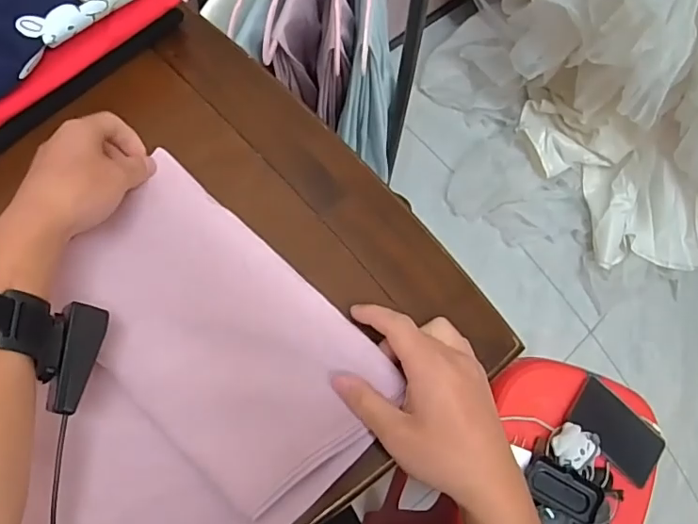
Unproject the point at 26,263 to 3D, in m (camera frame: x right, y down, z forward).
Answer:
(-0.173, -0.002, 0.281)

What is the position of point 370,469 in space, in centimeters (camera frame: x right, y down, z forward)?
(1.9, 13.7, 37.8)

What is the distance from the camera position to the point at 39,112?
0.431 metres

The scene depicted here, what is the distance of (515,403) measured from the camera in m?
0.714

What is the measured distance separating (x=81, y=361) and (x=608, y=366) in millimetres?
1187

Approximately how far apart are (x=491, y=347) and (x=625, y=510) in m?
0.444

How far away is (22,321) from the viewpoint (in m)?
0.270

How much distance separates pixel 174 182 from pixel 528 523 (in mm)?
339

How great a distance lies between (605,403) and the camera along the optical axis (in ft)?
3.486

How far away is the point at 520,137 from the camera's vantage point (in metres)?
1.261

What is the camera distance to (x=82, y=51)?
1.364 feet

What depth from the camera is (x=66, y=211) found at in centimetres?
30.9

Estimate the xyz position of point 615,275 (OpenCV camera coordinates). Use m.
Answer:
(0.607, 0.013, 1.210)

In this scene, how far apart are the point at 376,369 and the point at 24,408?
221 millimetres

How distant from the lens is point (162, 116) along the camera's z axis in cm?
46.7

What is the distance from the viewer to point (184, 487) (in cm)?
35.0

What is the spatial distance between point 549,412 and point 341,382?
444mm
